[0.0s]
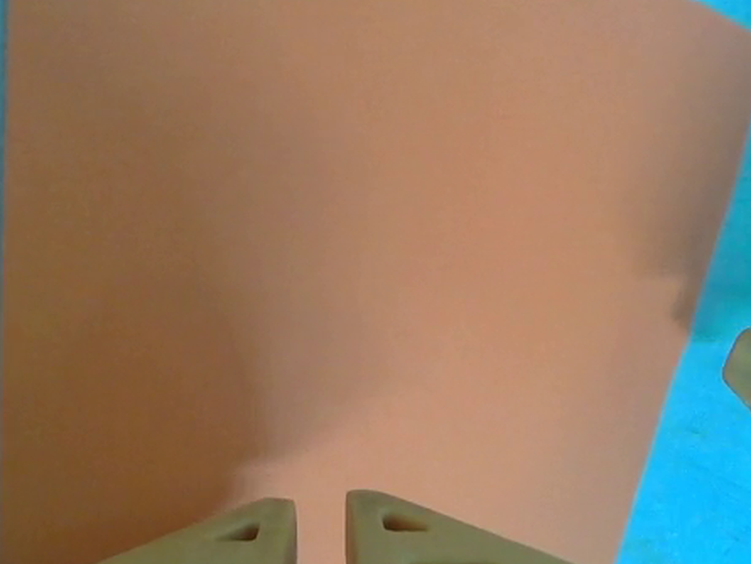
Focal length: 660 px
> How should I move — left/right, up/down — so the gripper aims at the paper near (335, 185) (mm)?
3 millimeters right, then 43 millimeters up
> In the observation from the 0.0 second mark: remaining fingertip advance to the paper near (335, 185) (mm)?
22 millimeters
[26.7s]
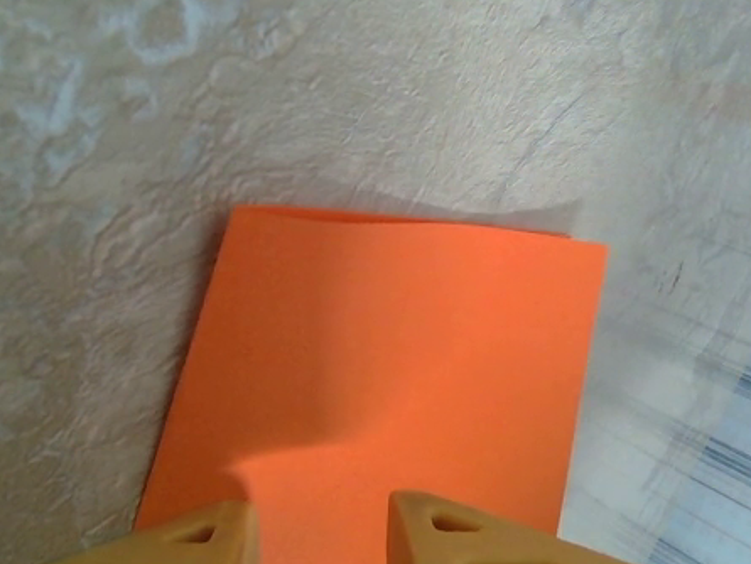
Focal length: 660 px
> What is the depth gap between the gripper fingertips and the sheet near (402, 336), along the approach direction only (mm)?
20 millimeters
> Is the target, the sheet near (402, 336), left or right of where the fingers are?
right
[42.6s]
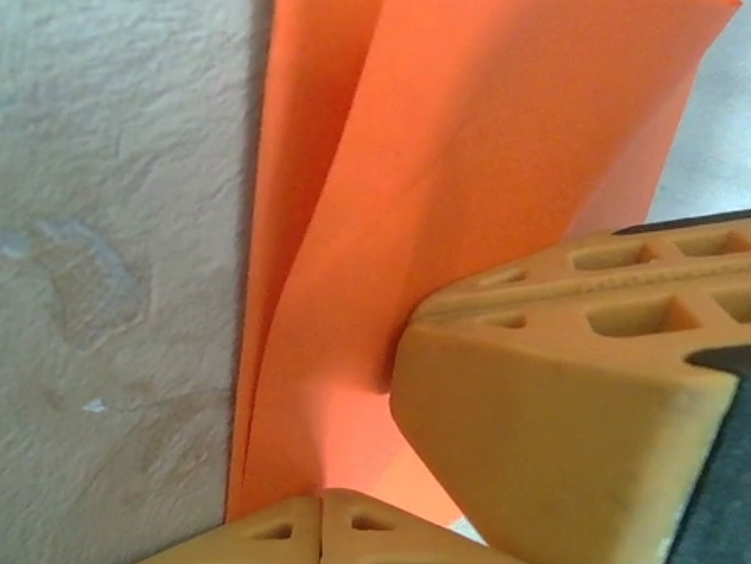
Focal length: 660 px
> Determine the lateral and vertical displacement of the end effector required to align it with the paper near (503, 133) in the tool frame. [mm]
24 millimeters right, then 52 millimeters up
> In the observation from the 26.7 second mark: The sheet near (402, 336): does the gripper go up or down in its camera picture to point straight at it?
up
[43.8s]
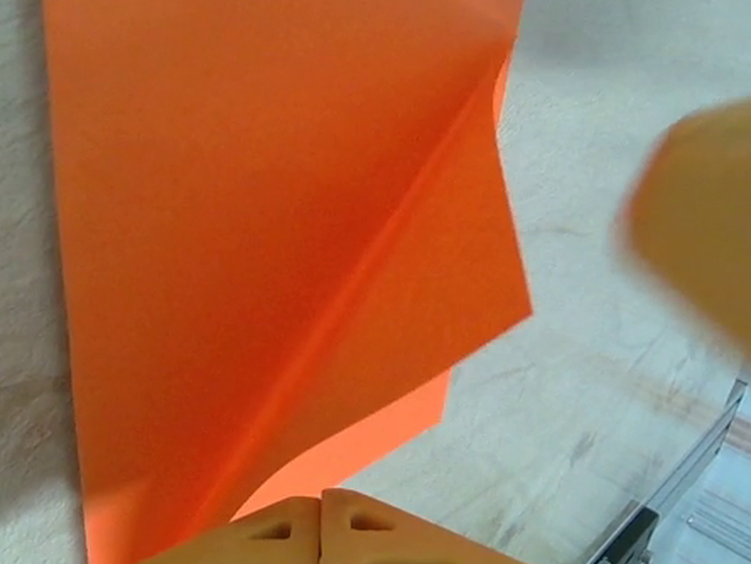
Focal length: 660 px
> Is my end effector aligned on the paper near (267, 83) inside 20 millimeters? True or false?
false
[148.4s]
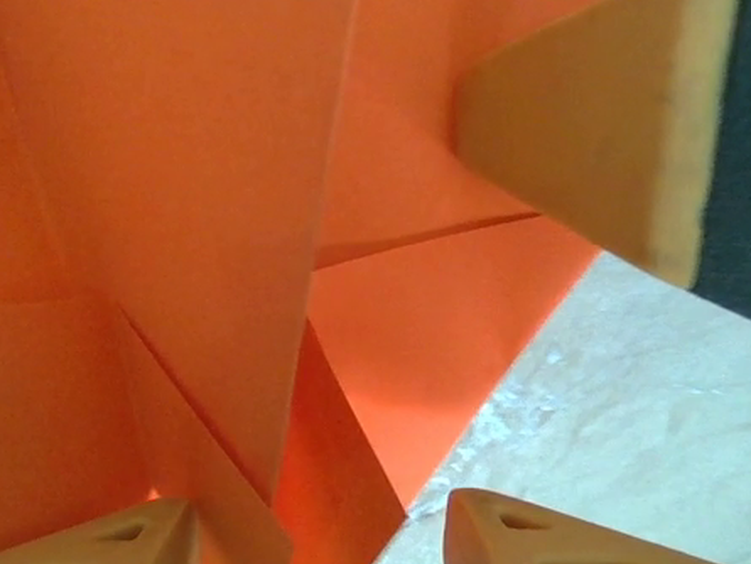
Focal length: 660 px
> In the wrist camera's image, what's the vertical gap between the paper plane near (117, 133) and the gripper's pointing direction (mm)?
54 millimeters up
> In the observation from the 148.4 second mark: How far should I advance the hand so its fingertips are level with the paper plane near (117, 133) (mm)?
8 millimeters
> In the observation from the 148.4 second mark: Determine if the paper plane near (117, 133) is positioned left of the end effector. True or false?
true
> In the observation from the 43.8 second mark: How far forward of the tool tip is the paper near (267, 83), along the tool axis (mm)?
27 millimeters
